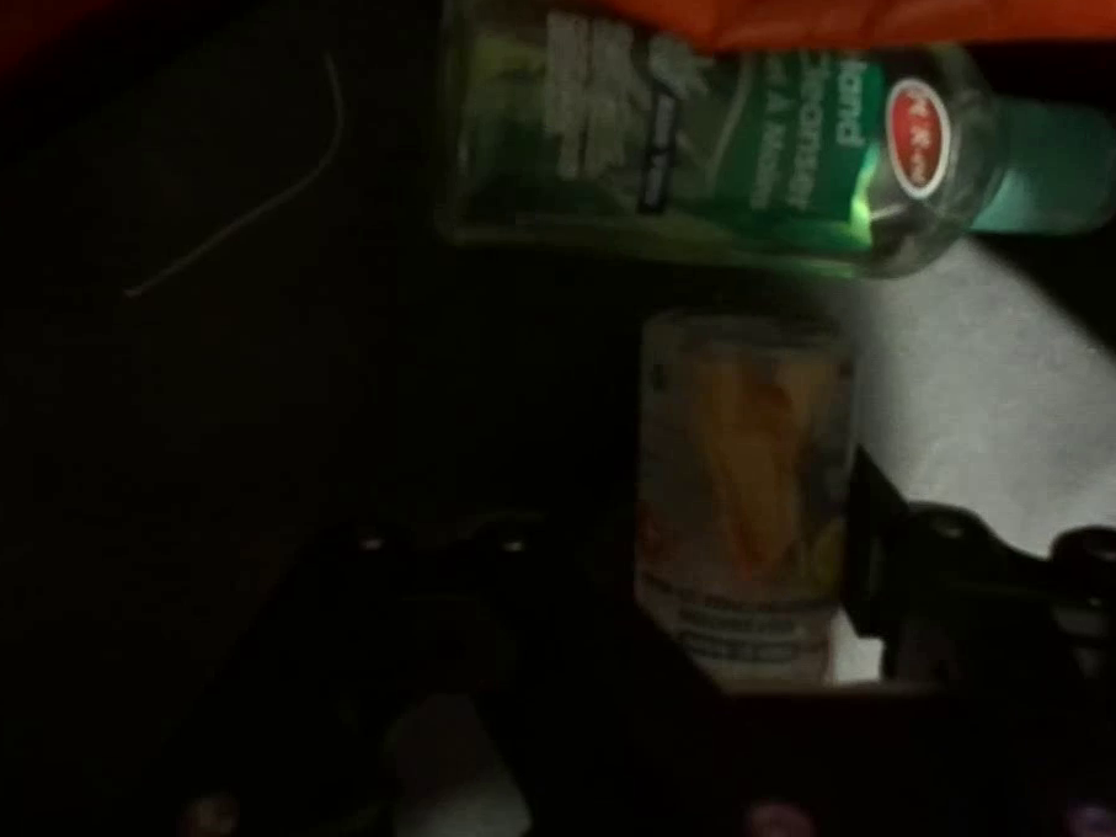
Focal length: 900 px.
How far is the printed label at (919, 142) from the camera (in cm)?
13.6
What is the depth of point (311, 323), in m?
0.147
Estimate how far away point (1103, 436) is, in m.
0.185
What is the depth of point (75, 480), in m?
0.144
